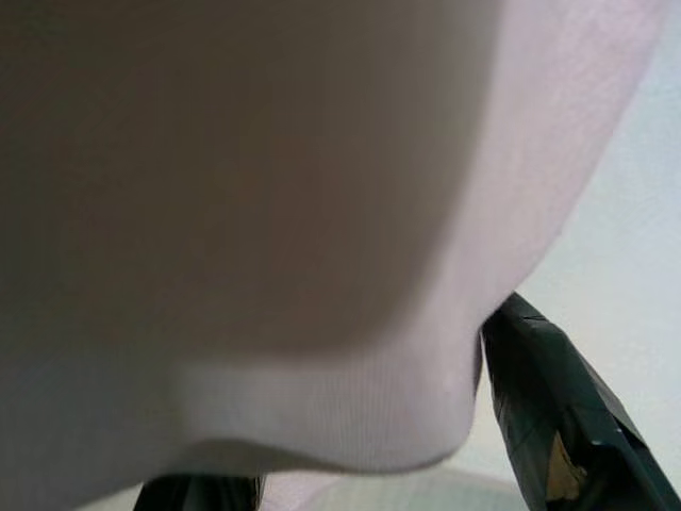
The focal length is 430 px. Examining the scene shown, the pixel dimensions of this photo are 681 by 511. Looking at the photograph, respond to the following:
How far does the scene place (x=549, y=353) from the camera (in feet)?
0.23

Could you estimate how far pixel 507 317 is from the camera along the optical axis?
78 millimetres
